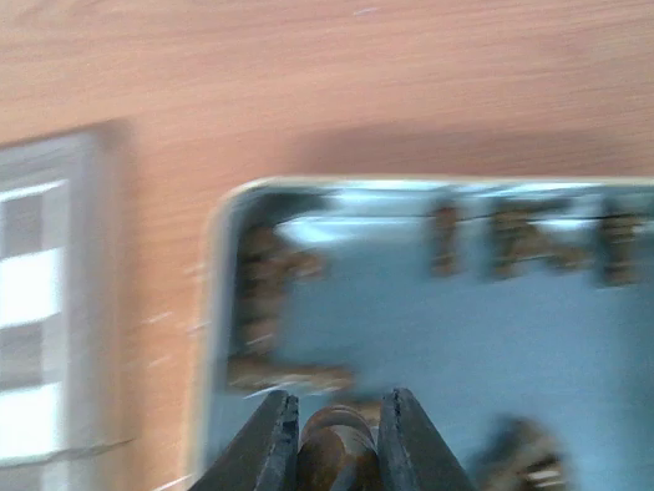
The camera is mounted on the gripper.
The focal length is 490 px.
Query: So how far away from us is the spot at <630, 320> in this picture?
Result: It's about 0.195 meters away.
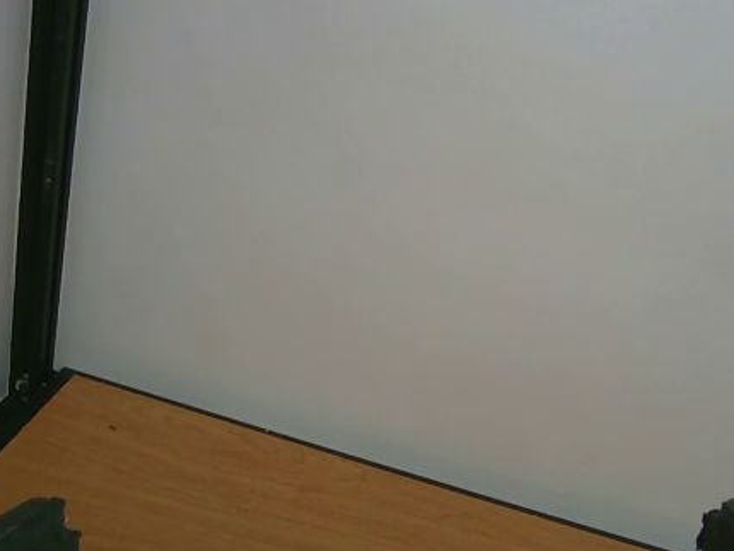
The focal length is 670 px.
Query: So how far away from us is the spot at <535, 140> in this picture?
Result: It's about 0.538 meters away.
